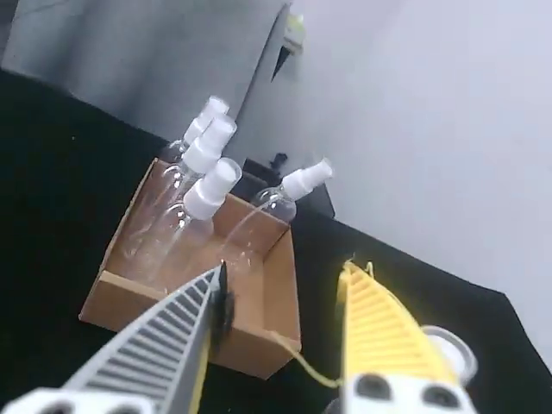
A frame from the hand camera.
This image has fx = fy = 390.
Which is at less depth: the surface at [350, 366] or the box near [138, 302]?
surface at [350, 366]
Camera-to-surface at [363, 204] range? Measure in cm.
117.6
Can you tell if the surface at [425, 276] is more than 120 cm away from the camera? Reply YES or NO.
NO.
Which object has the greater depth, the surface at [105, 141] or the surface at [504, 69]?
surface at [504, 69]
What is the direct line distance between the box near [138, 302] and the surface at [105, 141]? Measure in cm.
26.0
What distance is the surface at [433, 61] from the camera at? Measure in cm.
108.1
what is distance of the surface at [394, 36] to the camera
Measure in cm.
124.7
